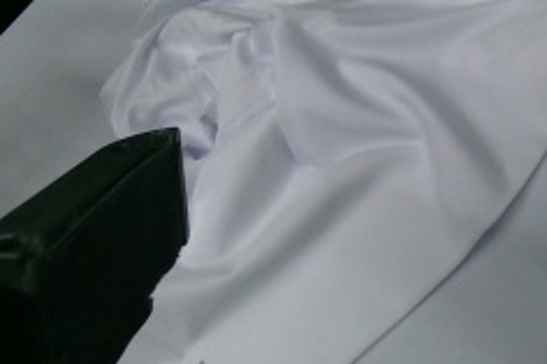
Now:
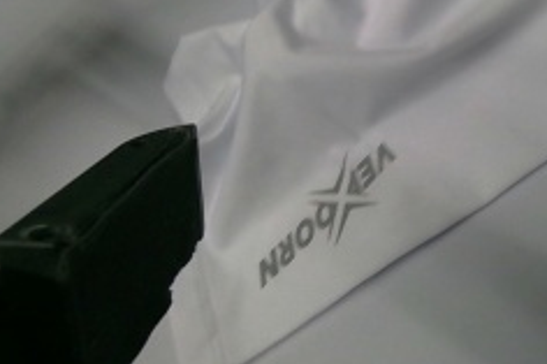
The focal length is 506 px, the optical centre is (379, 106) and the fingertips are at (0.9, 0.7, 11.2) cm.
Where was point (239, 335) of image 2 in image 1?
out of view
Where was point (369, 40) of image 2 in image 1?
[190, 256]
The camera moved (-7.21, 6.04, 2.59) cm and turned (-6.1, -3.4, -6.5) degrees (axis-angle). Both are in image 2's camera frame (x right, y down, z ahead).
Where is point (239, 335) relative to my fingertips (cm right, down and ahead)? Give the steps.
Same point in image 1: out of view, so can't triangulate
Depth ≈ 17.6 cm
Right of the camera = (x - centre x) × depth / focal length = (239 - 379) × 17.6 / 506 = -4.9 cm
Down from the camera = (y - centre y) × depth / focal length = (335 - 106) × 17.6 / 506 = 8.0 cm
Offset = (right, down, depth) - fingertips = (-4.9, 8.0, 17.6) - (0.9, 0.7, 11.2) = (-5.8, 7.3, 6.4) cm
Between the fingers? no
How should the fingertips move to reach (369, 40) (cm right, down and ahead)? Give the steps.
Same point in image 1: (190, 256)
Lens distortion: small
Corrected for the turn = (190, 256) rotated by (6.1, 3.4, 6.5) degrees = (215, 177)
Disparity in x = 215 - 369 = -154 px
Pixels from centre = 215 - 379 = -164 px
Depth = (focal length × move right - pixels from centre × move ahead) / disparity = (506 × (-7.21) - (-164) × 2.59) / (-154) = (-3648.26 - (-424.76)) / (-154) = -3223.5 / (-154) = 20.9 cm
Right of the camera = (x - centre x) × depth / focal length = (369 - 379) × 20.9 / 506 = -0.4 cm
Down from the camera = (y - centre y) × depth / focal length = (40 - 106) × 20.9 / 506 = -2.7 cm
Offset = (right, down, depth) - fingertips = (-0.4, -2.7, 20.9) - (0.9, 0.7, 11.2) = (-1.3, -3.4, 9.7) cm
Between the fingers? no
